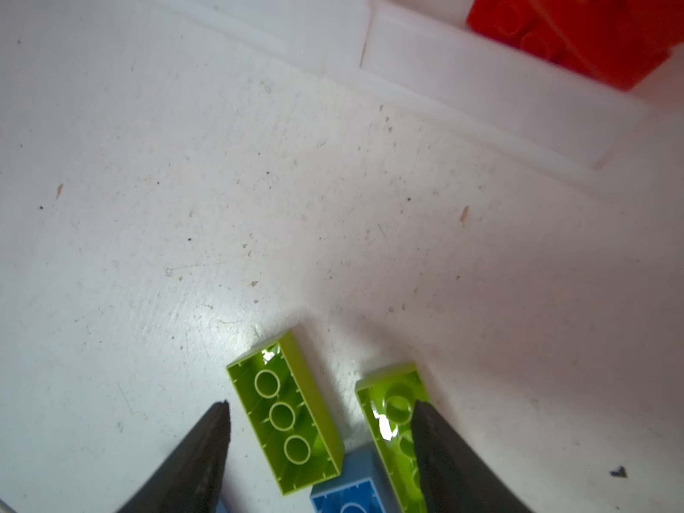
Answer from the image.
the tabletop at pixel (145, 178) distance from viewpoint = 6.5 inches
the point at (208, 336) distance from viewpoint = 6.4 inches
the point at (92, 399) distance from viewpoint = 6.9 inches
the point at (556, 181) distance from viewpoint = 5.4 inches
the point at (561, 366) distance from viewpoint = 5.5 inches
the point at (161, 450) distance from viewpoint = 6.7 inches
